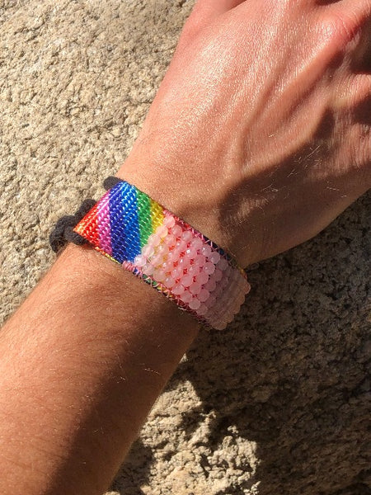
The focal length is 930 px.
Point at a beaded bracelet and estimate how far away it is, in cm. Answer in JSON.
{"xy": [166, 254], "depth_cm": 34.2}
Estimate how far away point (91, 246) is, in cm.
35.3
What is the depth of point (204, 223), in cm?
35.8
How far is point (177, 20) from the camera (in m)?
0.437
